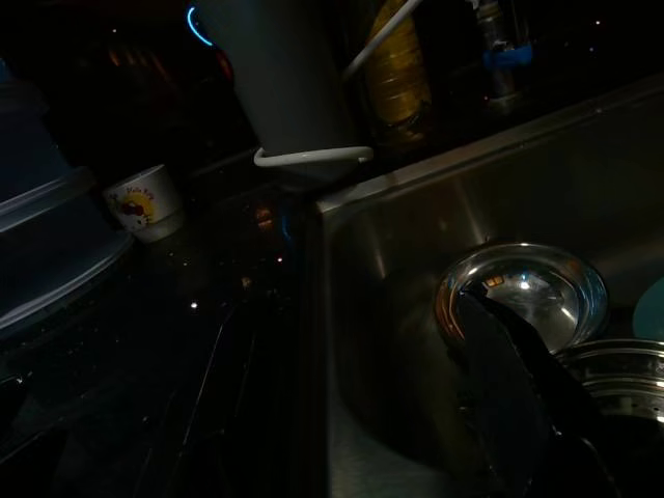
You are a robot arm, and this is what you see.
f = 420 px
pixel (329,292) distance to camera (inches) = 13
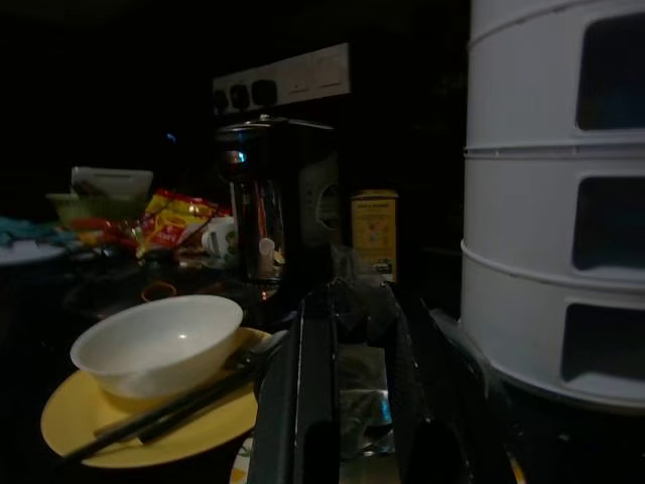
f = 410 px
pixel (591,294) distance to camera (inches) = 12
